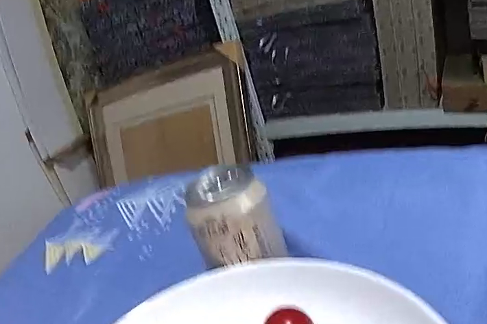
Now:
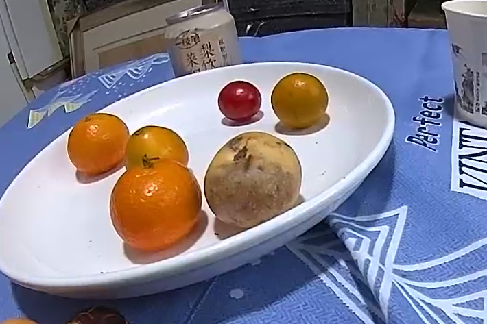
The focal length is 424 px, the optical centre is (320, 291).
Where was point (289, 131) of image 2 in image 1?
out of view
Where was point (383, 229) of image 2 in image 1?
out of view
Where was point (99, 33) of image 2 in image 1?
[119, 108]
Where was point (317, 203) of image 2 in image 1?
out of view
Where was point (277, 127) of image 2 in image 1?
out of view
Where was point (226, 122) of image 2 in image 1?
out of view
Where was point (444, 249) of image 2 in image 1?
out of view
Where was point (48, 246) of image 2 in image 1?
out of view
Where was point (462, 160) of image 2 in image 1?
out of view
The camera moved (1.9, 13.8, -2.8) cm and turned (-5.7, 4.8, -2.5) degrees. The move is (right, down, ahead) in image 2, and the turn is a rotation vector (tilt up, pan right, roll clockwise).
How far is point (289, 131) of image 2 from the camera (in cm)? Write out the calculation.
Match in image 1: out of view, so can't triangulate
Estimated depth ≈ 26.8 cm
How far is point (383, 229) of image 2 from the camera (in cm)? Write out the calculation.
Match in image 1: out of view, so can't triangulate
Estimated depth ≈ 20.0 cm
